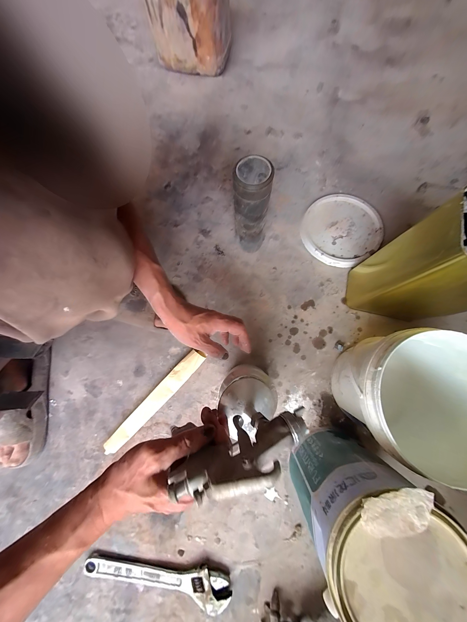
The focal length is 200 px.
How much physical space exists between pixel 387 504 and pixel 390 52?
1179 millimetres

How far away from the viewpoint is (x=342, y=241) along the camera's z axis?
1.692 ft

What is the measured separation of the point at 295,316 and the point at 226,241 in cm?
26.7

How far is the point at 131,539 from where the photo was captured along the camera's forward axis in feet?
1.376

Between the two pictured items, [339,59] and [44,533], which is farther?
[339,59]

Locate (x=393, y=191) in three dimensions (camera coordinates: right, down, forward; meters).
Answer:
(0.449, -0.336, 0.565)

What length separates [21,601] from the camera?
6.43 inches

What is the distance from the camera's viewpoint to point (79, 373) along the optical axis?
48.8 centimetres

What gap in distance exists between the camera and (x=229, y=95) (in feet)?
2.269

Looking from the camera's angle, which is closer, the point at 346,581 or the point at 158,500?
the point at 158,500

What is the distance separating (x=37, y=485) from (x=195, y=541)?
36.4cm

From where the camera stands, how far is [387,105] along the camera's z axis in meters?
0.631

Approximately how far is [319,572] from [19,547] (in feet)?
1.673

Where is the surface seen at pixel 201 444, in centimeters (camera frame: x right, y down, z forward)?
(-3.5, 14.5, 21.8)

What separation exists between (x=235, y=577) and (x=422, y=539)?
39.5 centimetres

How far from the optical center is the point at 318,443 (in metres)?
0.372

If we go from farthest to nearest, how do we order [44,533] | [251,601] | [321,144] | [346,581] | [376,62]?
[376,62]
[321,144]
[251,601]
[346,581]
[44,533]

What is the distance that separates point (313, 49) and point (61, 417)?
1.330 metres

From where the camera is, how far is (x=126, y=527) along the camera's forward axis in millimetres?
425

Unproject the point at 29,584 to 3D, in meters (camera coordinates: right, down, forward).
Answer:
(-0.169, 0.227, 0.166)

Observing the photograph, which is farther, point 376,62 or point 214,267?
point 376,62

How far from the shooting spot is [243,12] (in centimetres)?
72.9

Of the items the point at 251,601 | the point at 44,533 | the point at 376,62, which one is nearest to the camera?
the point at 44,533
